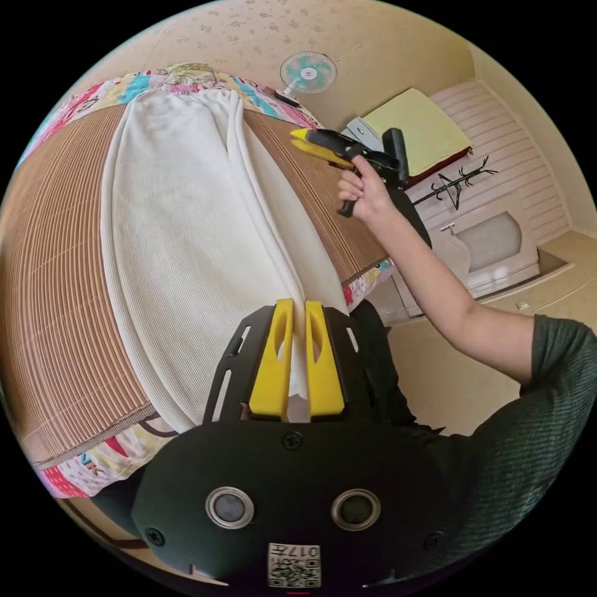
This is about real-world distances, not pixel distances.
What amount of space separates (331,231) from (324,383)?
0.432 meters

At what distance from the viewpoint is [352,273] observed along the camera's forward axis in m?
0.436

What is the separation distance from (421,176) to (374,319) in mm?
2025

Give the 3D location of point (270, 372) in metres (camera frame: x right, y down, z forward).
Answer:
(-0.013, 0.030, 0.074)

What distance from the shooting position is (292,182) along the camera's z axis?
393mm

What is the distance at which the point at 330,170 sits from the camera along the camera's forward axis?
569 mm

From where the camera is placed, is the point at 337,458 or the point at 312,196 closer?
the point at 337,458

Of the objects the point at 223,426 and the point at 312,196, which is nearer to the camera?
the point at 223,426

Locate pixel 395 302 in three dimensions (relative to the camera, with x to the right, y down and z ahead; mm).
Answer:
(1264, -30, 2135)

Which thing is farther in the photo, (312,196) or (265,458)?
(312,196)

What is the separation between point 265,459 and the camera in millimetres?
41

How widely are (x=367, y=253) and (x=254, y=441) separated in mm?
579

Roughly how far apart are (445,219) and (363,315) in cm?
210.8

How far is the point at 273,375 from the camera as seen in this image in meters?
0.073

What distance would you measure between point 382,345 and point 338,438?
16.70 inches

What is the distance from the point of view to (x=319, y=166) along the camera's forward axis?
52.6 cm

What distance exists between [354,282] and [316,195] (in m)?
0.268

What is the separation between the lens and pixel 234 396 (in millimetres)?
63

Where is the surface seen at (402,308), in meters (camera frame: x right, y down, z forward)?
(1.415, 0.046, 2.182)

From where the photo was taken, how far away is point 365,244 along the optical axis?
0.542m

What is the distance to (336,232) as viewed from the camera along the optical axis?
443mm
